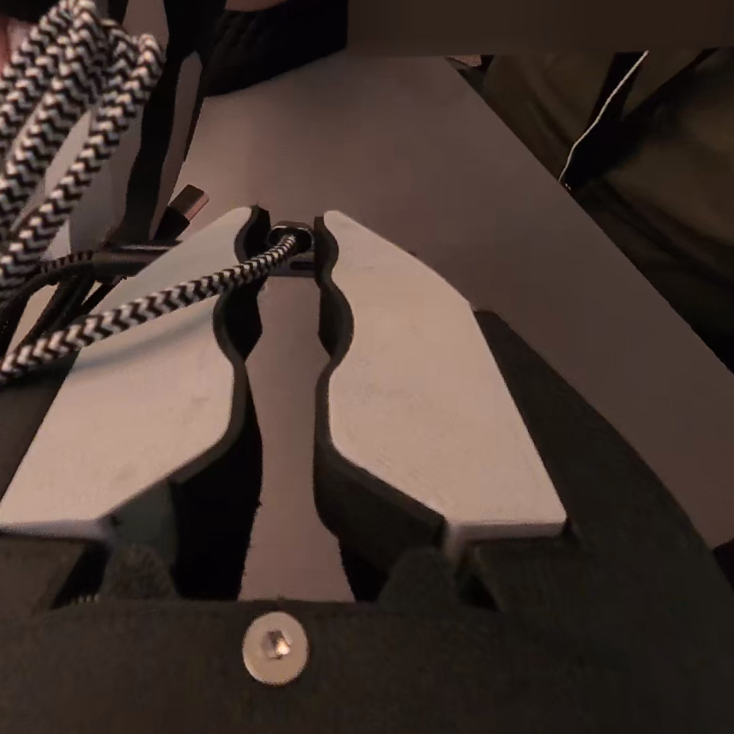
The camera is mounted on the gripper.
From where the picture was taken, the grey table seen at x=387, y=135 is about 38.4 centimeters away.
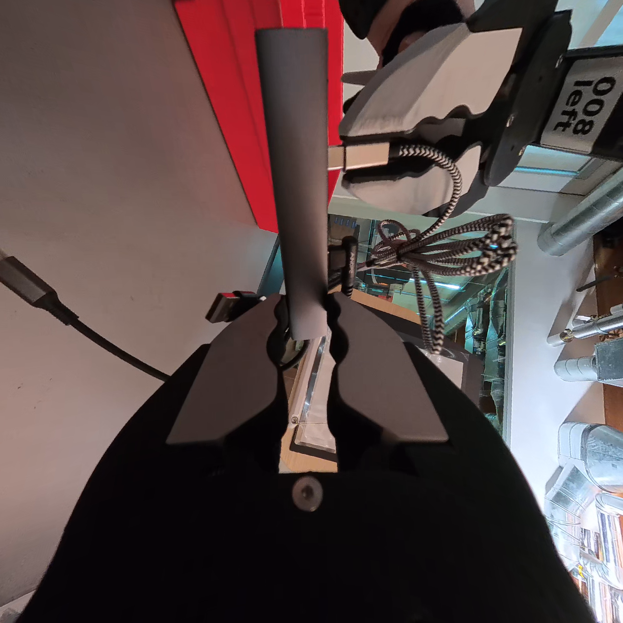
From where the picture was taken, the grey hub seen at x=293, y=161 is about 9.5 centimeters away.
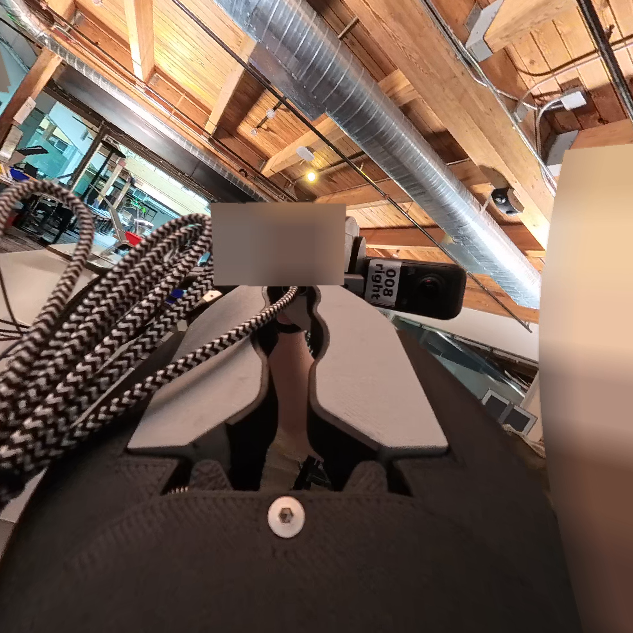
From where the picture was taken, point x=321, y=109 is about 248.0 centimeters away.
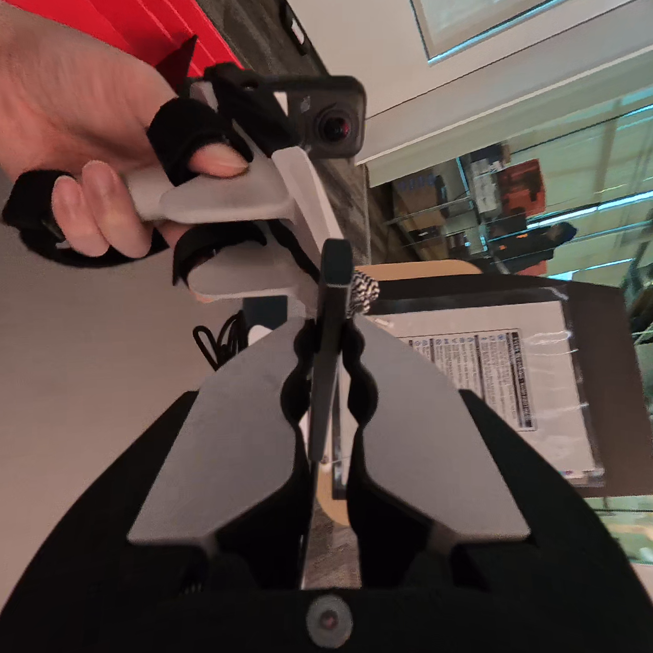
From where the picture was taken, point x=257, y=30 is about 235.6 centimeters away.
